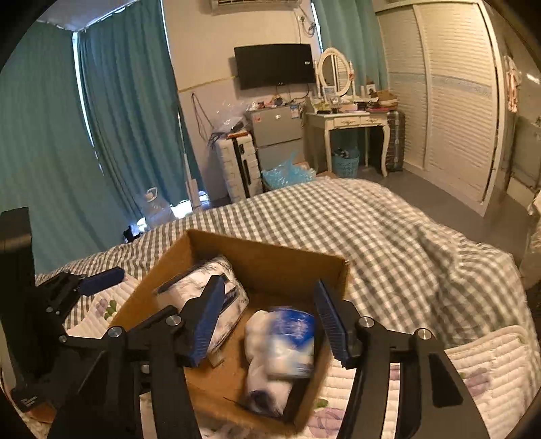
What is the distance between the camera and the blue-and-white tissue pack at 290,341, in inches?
7.2 in.
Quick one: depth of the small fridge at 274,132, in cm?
152.9 cm.
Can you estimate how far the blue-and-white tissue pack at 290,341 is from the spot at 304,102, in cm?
204.6 cm.
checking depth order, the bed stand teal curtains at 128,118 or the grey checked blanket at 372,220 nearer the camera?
The grey checked blanket.
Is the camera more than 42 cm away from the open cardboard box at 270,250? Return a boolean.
False
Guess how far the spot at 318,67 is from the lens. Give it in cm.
153.4 cm.
